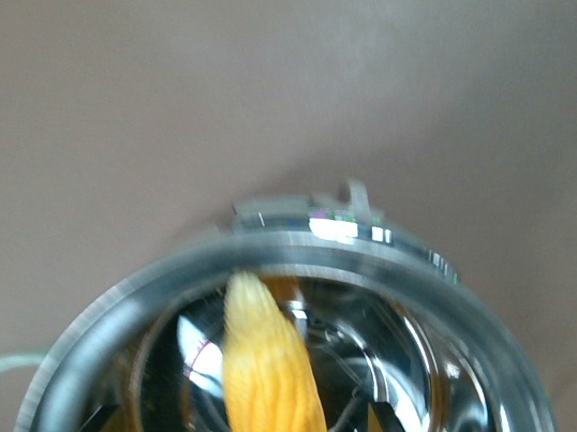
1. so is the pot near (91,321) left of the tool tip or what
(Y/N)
Y.
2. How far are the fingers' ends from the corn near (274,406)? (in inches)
0.4 inches.
